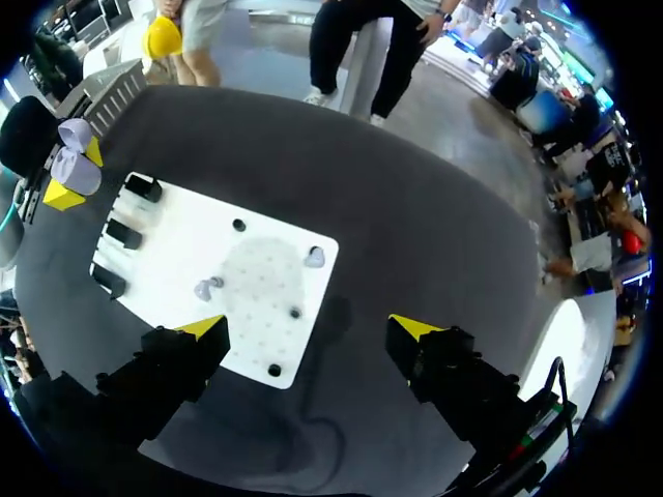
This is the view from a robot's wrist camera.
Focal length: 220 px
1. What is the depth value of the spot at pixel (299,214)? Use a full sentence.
The spot at pixel (299,214) is at a depth of 22.4 centimetres.
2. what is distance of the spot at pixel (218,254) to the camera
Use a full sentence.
In this image, the depth of the spot at pixel (218,254) is roughly 20.1 centimetres.
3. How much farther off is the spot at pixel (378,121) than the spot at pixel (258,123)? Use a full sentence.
The spot at pixel (378,121) is farther from the camera than the spot at pixel (258,123) by 81.2 centimetres.
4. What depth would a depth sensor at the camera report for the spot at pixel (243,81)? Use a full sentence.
The distance from the camera to the spot at pixel (243,81) is 115.3 centimetres.
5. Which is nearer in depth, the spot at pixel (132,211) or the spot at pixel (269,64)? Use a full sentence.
Comparing the spot at pixel (132,211) and the spot at pixel (269,64), the smaller distance from the camera belongs to the spot at pixel (132,211).
